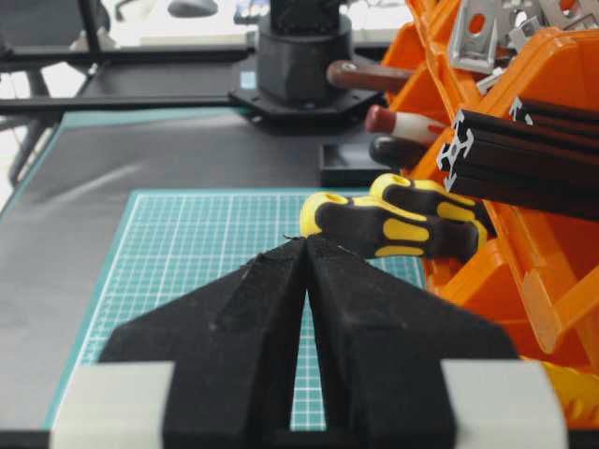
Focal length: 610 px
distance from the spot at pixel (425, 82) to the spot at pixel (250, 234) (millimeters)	224
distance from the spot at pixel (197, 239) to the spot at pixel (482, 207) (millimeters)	289
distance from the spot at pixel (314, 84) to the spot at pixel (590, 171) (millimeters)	534
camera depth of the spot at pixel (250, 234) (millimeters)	540
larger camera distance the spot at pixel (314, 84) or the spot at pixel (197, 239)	spot at pixel (314, 84)
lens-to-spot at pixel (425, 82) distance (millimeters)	375
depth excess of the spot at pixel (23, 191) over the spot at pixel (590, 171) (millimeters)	433
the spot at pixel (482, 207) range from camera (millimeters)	310
